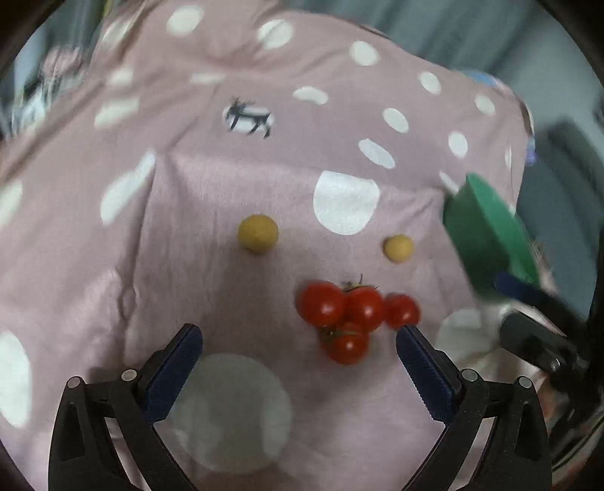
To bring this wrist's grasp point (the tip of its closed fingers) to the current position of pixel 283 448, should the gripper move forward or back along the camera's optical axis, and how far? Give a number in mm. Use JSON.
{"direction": "back", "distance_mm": 33}

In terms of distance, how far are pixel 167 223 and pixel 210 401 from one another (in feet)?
0.357

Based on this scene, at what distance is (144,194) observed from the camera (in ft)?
0.398

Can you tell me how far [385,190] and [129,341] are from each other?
237 millimetres

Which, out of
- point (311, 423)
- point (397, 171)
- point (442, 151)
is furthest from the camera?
point (442, 151)

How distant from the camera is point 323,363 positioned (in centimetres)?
13.6

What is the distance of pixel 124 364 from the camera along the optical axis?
7.8cm

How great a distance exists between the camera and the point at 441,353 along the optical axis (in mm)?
75

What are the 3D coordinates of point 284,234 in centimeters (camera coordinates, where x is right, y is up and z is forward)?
(-1.2, 1.7, 17.9)

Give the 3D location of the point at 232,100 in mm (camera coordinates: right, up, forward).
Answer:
(-97, 225, 269)

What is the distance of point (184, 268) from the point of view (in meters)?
0.129

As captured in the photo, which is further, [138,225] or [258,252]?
[258,252]

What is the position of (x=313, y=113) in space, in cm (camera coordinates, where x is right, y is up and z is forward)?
(2.2, 23.1, 32.3)

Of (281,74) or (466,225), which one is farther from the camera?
(281,74)

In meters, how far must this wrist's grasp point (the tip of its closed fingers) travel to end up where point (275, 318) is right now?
0.019

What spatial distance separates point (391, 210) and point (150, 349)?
234 mm

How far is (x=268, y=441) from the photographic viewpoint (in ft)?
0.320

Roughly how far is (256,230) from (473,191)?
250 mm

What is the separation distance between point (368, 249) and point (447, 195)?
0.186 metres

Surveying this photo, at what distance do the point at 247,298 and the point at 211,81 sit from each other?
37.7 cm

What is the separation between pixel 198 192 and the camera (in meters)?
0.153

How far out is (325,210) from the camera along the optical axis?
19.9cm

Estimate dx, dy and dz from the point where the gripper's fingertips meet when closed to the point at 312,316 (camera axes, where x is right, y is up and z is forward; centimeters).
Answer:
(0.7, 0.0, 0.4)

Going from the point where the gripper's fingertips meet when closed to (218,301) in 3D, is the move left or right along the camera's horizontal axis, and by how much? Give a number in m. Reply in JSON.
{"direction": "left", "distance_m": 0.050}

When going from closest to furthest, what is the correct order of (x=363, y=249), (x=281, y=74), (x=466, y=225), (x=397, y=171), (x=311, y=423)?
(x=311, y=423)
(x=363, y=249)
(x=466, y=225)
(x=397, y=171)
(x=281, y=74)

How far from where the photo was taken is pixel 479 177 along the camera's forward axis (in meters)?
0.271
